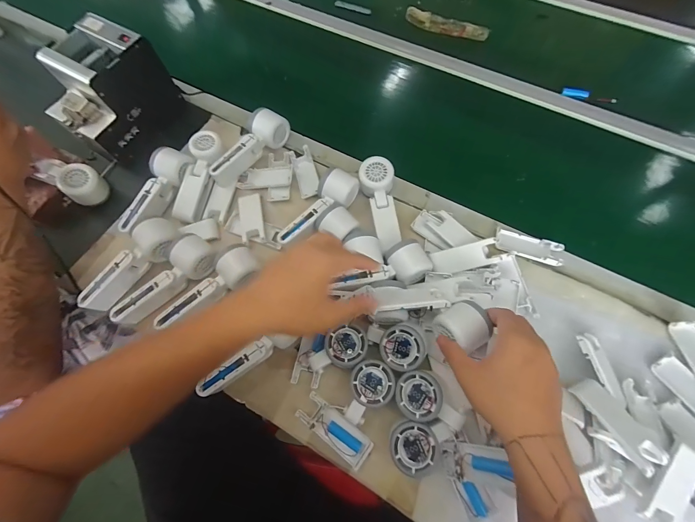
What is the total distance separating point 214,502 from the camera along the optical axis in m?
0.456

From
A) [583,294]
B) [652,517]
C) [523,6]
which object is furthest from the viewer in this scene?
[523,6]

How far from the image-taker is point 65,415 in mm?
256

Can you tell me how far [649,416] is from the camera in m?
0.386

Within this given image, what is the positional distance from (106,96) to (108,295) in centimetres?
32.5

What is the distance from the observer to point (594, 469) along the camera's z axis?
0.339 meters

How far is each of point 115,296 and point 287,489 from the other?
409 millimetres

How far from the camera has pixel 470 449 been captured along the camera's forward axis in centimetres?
35.9

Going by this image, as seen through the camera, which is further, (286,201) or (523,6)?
(523,6)

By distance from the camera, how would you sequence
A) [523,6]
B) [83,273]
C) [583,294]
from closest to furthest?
[583,294]
[83,273]
[523,6]

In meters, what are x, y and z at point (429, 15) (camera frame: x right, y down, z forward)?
(0.200, -0.595, 0.733)

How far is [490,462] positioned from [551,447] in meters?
0.102

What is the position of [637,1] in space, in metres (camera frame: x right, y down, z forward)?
(0.764, -0.684, 0.797)

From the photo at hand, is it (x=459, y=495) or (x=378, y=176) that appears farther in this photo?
(x=378, y=176)

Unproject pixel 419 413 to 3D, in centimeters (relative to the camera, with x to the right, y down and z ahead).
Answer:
(8.7, 18.5, 36.6)

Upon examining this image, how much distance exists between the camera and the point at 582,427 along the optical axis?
1.250 ft

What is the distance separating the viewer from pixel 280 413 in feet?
1.384

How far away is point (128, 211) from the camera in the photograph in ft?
1.650

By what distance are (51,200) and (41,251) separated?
0.515ft

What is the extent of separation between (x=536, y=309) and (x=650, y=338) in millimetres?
159

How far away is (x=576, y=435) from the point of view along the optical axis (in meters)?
0.381

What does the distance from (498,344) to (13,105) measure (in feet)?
4.015

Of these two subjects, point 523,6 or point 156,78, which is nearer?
point 156,78
